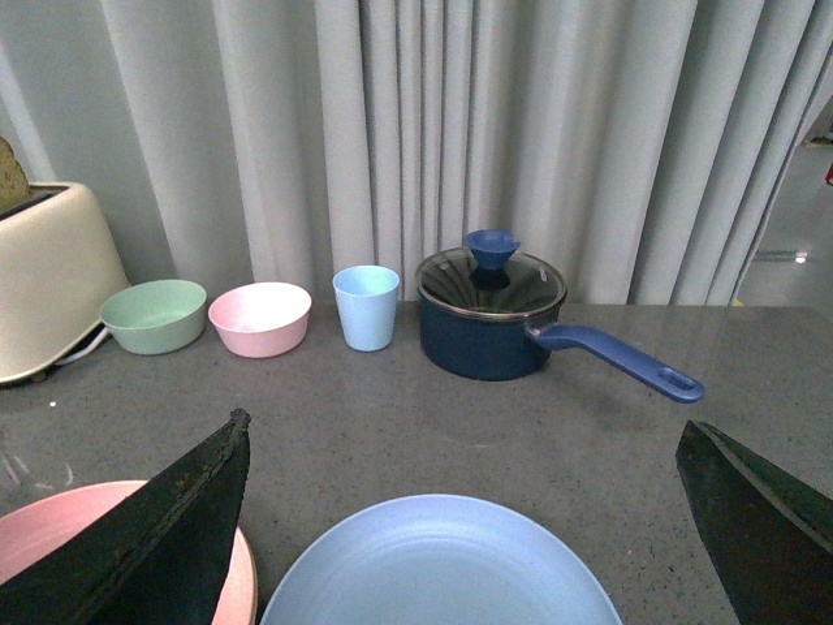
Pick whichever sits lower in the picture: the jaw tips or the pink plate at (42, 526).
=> the pink plate at (42, 526)
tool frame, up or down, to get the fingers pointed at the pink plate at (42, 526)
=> down
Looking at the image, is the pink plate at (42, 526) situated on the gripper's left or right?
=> left
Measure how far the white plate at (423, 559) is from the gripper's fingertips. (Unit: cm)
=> approx. 31.2 centimeters
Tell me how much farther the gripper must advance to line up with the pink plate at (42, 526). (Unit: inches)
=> approx. 6.8 inches
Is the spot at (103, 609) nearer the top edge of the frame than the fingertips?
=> no
